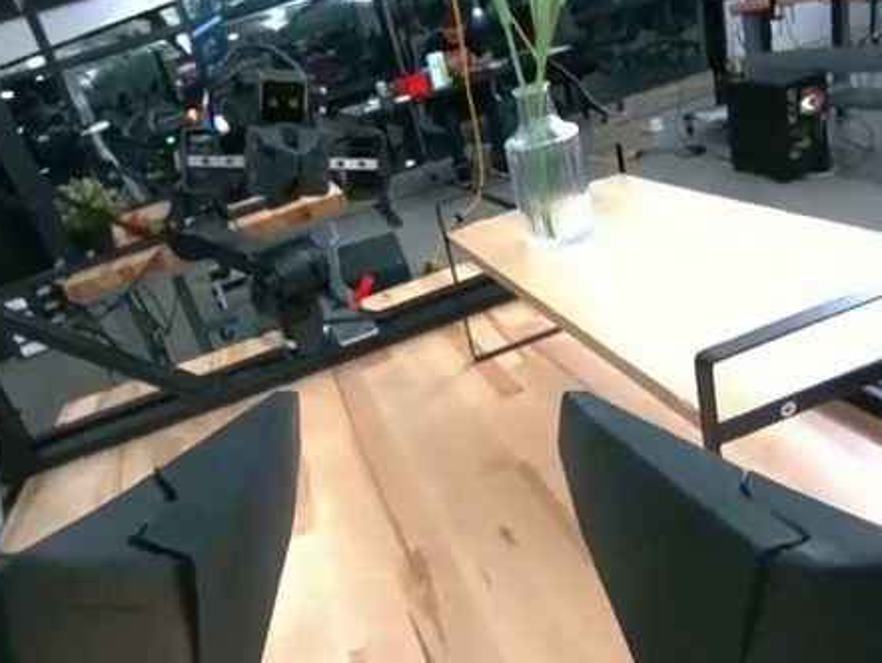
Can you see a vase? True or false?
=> true
